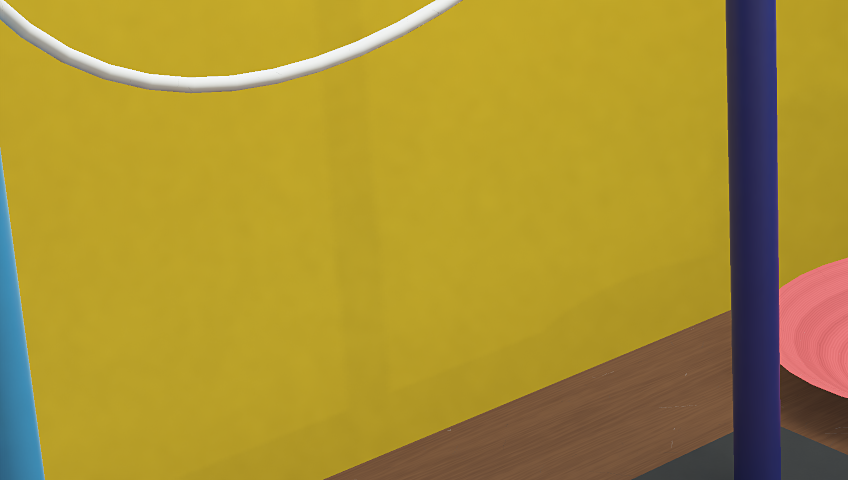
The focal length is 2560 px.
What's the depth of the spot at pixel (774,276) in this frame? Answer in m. 1.06
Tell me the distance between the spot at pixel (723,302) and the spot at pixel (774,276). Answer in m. 0.52
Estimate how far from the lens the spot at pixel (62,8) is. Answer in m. 1.23
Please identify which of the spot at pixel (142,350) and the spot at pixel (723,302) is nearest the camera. spot at pixel (142,350)
